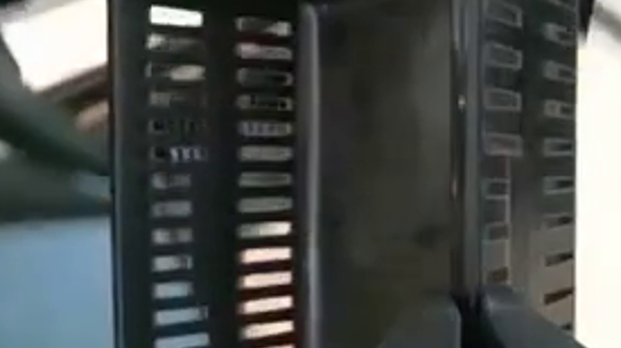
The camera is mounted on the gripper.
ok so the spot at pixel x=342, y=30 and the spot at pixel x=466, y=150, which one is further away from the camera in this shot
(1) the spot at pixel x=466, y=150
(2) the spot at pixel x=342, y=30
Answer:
2
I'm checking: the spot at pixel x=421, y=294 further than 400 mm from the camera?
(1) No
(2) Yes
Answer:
1
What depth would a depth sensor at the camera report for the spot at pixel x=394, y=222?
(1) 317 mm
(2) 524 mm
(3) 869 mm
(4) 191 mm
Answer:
4
